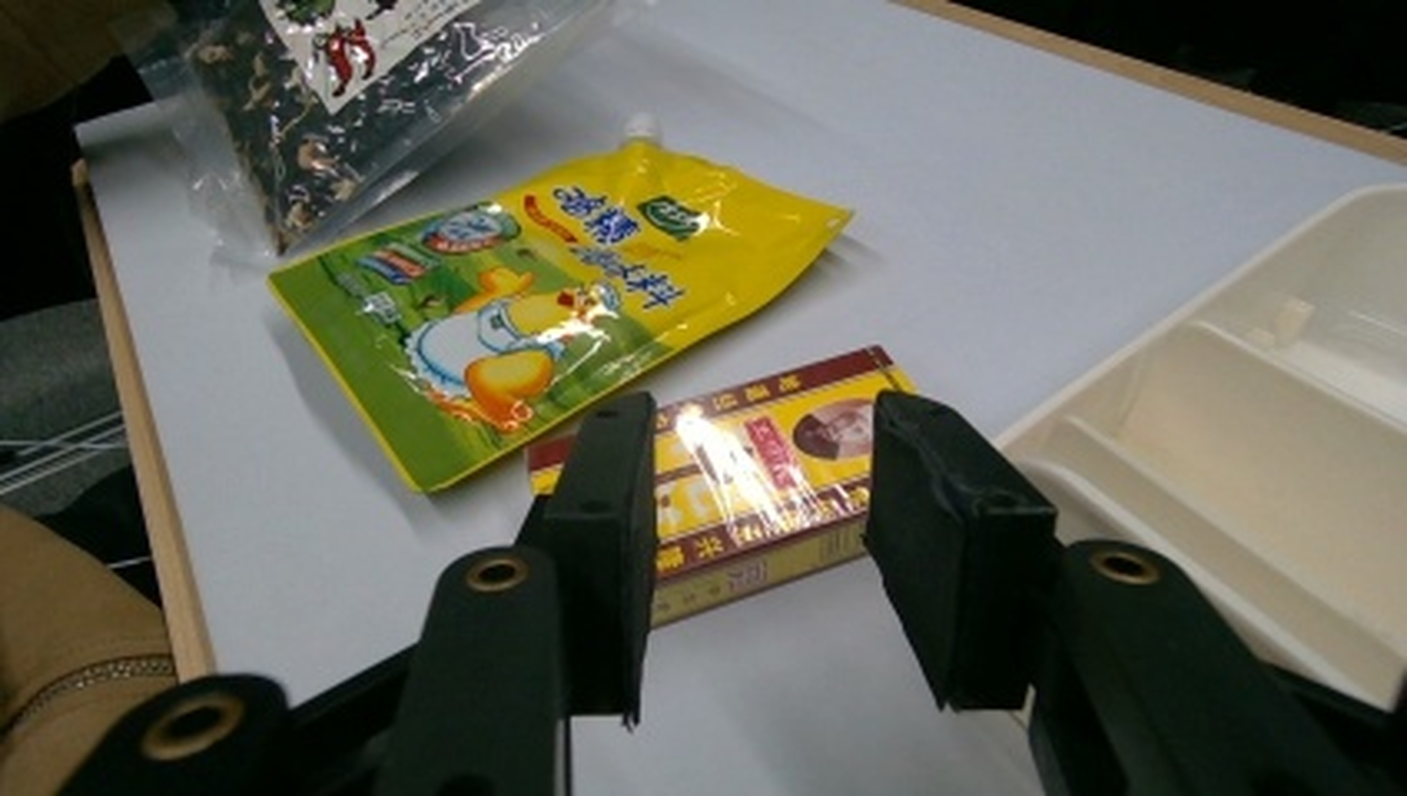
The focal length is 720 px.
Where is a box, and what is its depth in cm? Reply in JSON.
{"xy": [764, 439], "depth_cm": 21.5}
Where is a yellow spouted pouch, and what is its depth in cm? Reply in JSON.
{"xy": [489, 310], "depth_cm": 27.0}
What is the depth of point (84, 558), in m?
0.244
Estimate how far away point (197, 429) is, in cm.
26.7
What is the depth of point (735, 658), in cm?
19.4
